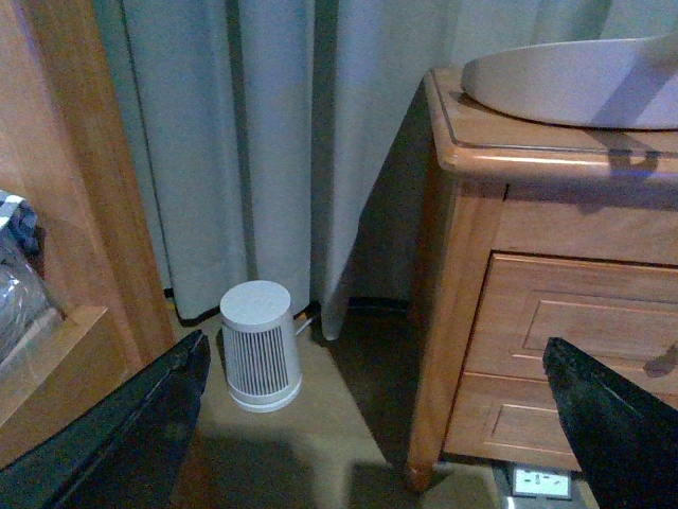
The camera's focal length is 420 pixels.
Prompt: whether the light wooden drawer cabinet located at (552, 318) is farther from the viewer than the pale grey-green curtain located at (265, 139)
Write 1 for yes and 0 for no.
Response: 0

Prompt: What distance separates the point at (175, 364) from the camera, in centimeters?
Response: 8.4 centimeters.

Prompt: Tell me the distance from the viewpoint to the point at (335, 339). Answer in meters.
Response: 0.890 meters.

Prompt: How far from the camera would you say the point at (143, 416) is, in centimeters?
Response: 7.3 centimeters.

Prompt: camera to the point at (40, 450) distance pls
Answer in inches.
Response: 2.5 inches.

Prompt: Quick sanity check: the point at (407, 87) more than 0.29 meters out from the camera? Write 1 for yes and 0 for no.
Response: 1

